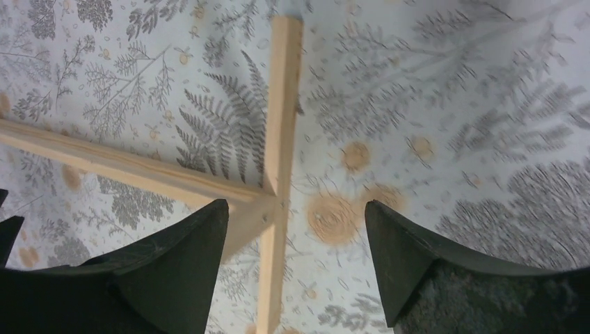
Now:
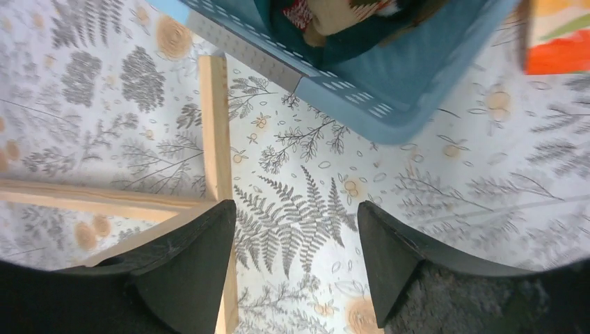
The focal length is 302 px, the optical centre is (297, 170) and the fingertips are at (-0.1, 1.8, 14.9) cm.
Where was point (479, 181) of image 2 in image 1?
[425, 20]
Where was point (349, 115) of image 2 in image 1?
out of view
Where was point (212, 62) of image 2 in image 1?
out of view
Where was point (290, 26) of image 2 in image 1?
out of view
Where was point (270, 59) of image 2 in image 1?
out of view
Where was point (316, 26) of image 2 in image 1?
out of view
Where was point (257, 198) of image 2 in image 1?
[206, 99]
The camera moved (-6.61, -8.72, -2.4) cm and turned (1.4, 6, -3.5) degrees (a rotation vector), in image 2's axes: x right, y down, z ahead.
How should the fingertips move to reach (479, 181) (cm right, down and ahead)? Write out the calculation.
Match in image 1: (425, 20)
Lens distortion: small
Corrected for the turn = (425, 20) rotated by (-1.4, -6, 3.5) degrees = (396, 41)
Parallax in y = 41 - 181 = -140 px
Pixels from centre = 41 - 170 = -129 px
Depth = (focal length * move down - pixels from centre * move ahead) / parallax = (302 * (-8.72) - (-129) * (-2.4)) / (-140) = (-2633.44 - 309.6) / (-140) = -2943.04 / (-140) = 21.0 cm
Right of the camera = (x - centre x) * depth / focal length = (479 - 297) * 21.0 / 302 = 12.7 cm
Down from the camera = (y - centre y) * depth / focal length = (181 - 170) * 21.0 / 302 = 0.8 cm
From the fingertips = (right, down, depth) - fingertips = (12.7, 0.8, 21.0) - (-0.1, 1.8, 14.9) = (12.8, -1.0, 6.1) cm
If I closed now, would that point be between the fingertips? no
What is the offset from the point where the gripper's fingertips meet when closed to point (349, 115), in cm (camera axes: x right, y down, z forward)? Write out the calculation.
Match in image 1: out of view, so can't triangulate
Estimated depth: about 14.9 cm
Right of the camera = (x - centre x) * depth / focal length = (349 - 297) * 14.9 / 302 = 2.6 cm
Down from the camera = (y - centre y) * depth / focal length = (115 - 170) * 14.9 / 302 = -2.7 cm
From the fingertips = (right, down, depth) - fingertips = (2.6, -2.7, 14.9) - (-0.1, 1.8, 14.9) = (2.7, -4.5, 0.0) cm
If I closed now, would that point be between the fingertips? no
